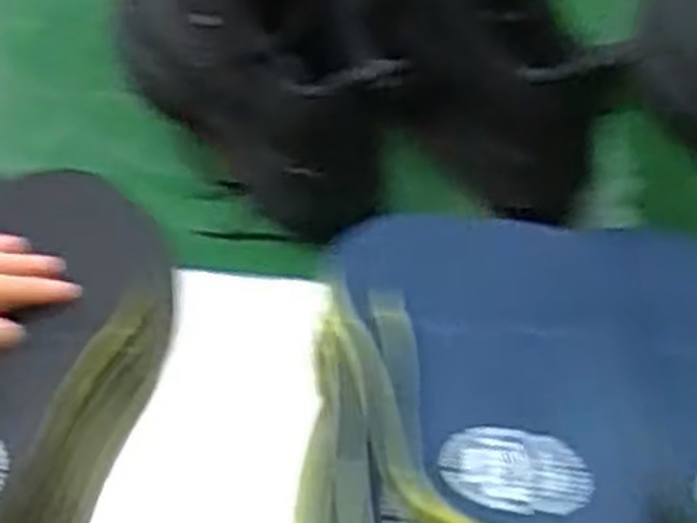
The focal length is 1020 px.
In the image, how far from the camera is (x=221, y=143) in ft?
2.205

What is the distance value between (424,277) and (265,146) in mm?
222

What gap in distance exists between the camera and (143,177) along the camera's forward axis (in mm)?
669

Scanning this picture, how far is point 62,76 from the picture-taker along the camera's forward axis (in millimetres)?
723

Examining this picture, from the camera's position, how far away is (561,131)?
25.93 inches

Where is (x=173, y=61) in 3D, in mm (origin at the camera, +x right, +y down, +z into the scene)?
(-118, -134, 684)

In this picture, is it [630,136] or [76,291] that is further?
[630,136]

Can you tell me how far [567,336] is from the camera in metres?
0.412

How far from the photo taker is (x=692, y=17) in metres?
0.788

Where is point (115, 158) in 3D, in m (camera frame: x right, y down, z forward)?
(-0.156, -0.069, 0.676)

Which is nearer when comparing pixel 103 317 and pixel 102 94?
pixel 103 317

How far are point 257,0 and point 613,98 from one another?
225 mm

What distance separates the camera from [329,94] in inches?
22.97

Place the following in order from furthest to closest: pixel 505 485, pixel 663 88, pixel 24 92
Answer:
1. pixel 24 92
2. pixel 663 88
3. pixel 505 485

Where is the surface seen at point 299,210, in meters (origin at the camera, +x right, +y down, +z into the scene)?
(-0.032, -0.032, 0.654)

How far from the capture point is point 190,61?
0.673 metres

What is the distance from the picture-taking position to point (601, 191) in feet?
2.300

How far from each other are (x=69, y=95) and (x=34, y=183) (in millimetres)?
154

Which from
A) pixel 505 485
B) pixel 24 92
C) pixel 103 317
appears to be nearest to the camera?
pixel 505 485

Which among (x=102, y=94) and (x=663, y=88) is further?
(x=102, y=94)

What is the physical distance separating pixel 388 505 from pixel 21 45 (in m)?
0.536

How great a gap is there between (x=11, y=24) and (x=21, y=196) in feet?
0.797

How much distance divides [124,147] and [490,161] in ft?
0.787
